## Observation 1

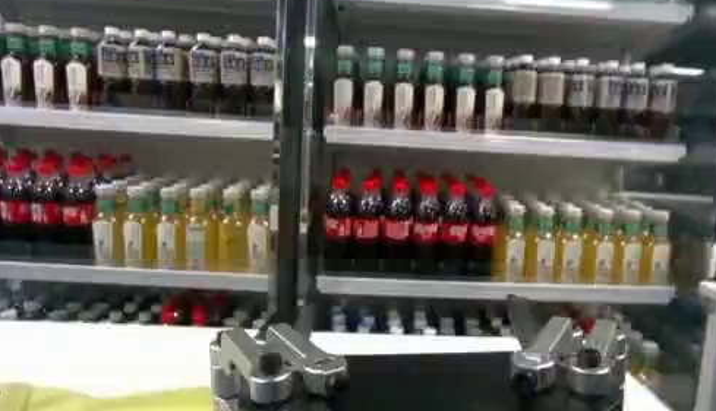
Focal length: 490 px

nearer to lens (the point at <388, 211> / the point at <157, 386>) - the point at <157, 386>
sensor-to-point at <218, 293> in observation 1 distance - 1.3 meters
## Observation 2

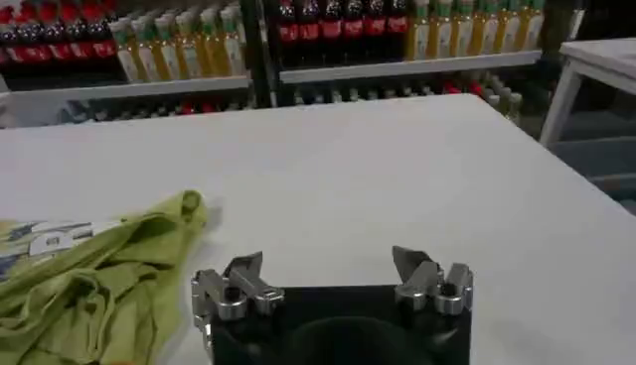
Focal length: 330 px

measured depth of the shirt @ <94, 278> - 0.3 meters
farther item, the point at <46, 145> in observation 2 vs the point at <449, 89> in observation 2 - the point at <449, 89> in observation 2
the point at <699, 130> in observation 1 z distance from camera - 1.1 meters
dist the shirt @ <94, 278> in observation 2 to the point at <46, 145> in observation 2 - 0.5 meters
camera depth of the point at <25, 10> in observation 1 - 1.5 meters
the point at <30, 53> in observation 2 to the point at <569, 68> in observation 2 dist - 1.7 meters
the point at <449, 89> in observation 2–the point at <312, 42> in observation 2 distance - 0.5 meters
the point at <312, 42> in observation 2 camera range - 1.1 meters
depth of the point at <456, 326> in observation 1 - 1.3 meters
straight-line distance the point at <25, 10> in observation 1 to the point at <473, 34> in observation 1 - 1.3 meters
